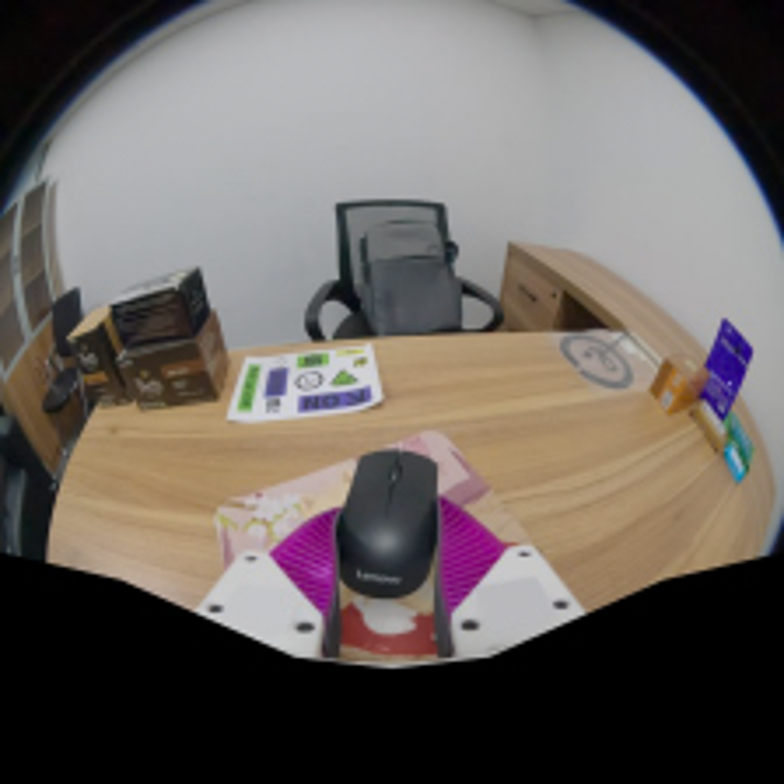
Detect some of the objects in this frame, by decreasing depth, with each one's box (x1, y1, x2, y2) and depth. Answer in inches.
1. wooden cabinet: [500, 245, 609, 332]; 40.5 in
2. black office chair: [304, 200, 504, 340]; 38.6 in
3. gray backpack: [360, 220, 462, 336]; 37.9 in
4. white sticker sheet: [228, 343, 385, 424]; 15.3 in
5. brown cardboard box: [119, 312, 228, 410]; 12.7 in
6. black box: [112, 270, 210, 346]; 10.8 in
7. pink mouse pad: [214, 430, 528, 662]; 7.0 in

